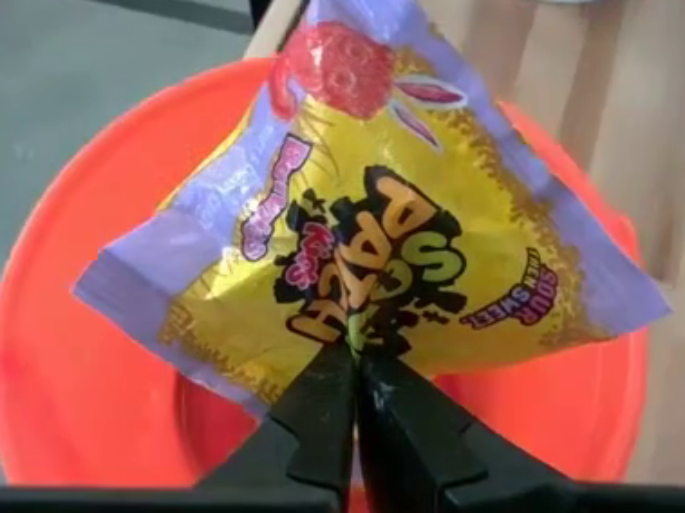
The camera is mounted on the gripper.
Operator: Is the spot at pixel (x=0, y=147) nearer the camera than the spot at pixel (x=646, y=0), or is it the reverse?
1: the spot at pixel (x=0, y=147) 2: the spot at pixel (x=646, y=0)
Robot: 2: the spot at pixel (x=646, y=0)
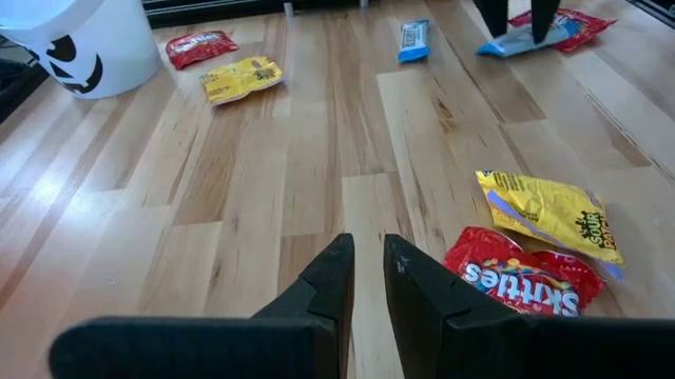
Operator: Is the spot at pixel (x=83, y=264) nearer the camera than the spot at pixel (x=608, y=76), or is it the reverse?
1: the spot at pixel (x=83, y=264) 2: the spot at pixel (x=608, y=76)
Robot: 1: the spot at pixel (x=83, y=264)
